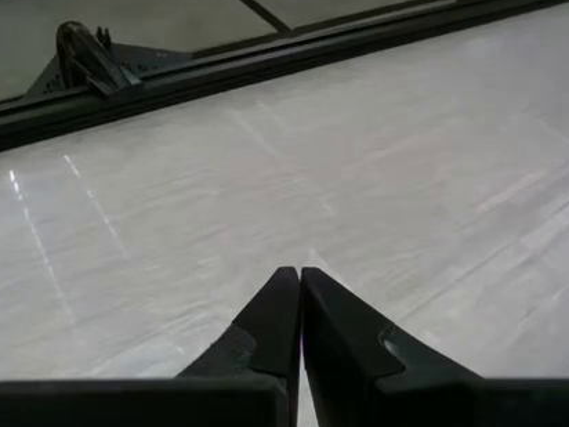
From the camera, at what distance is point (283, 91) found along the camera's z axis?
1.091 ft

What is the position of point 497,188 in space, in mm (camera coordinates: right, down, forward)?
(135, -16, 292)

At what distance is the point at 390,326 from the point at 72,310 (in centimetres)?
16.9

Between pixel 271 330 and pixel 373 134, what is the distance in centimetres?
25.9

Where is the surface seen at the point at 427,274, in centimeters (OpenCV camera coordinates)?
(7.5, 3.2, 24.0)

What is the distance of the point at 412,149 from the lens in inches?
12.09

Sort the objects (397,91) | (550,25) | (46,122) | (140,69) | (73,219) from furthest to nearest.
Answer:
(550,25) > (397,91) > (140,69) > (46,122) > (73,219)

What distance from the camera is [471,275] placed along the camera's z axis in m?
0.243

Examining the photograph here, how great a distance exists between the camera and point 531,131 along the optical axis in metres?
0.340

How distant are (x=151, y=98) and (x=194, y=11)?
2038 mm

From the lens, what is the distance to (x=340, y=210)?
26.1 centimetres

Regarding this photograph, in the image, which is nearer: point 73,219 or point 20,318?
point 20,318

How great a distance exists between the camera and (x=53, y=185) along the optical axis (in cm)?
24.5

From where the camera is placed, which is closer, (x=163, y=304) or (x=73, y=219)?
(x=163, y=304)

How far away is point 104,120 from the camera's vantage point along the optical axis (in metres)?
0.284

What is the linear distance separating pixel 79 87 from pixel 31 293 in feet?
0.475

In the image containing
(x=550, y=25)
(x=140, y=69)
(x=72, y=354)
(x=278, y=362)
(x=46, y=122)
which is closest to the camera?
(x=278, y=362)

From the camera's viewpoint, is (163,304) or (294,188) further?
(294,188)

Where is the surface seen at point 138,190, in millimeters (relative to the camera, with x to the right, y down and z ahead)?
(-83, -13, 251)

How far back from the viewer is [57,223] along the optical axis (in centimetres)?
22.9

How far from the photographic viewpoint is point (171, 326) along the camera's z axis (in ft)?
0.655

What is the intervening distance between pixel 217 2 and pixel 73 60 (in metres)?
2.133

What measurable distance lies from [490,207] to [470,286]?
2.59 inches
